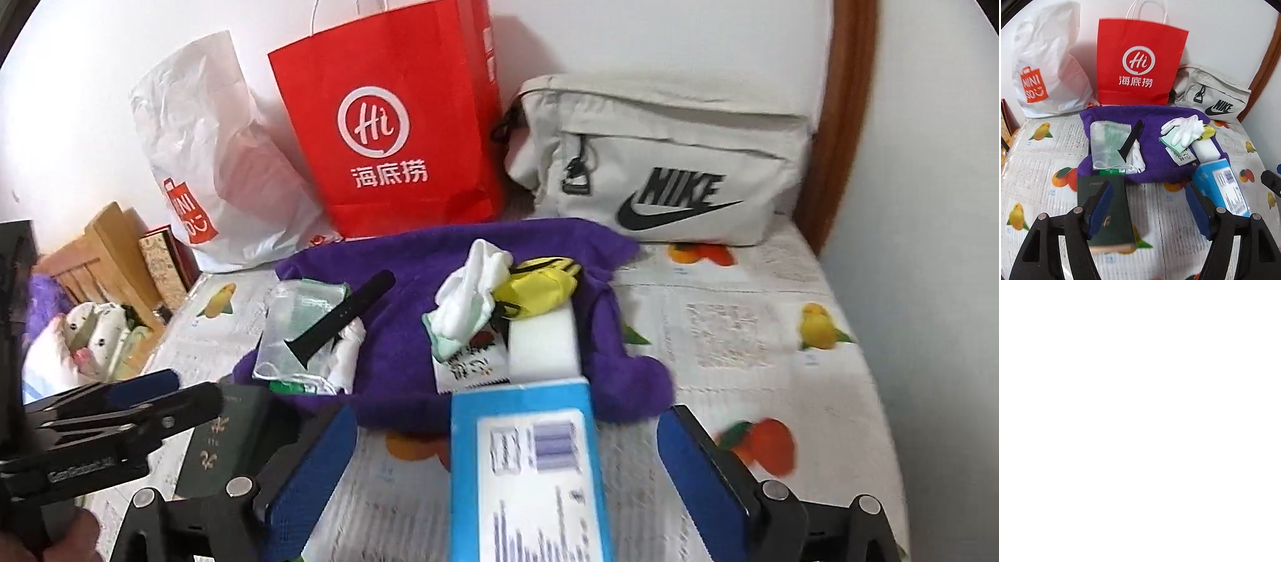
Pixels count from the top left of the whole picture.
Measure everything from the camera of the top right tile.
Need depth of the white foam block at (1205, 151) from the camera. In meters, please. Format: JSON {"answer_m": 0.292}
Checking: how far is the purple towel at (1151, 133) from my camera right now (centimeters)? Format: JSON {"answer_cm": 35.1}
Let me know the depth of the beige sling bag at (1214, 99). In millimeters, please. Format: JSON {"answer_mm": 388}
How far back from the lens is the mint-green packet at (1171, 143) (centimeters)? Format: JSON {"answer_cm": 31.2}
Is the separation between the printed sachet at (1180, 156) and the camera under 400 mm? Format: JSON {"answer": true}
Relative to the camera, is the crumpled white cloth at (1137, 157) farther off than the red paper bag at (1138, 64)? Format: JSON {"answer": false}
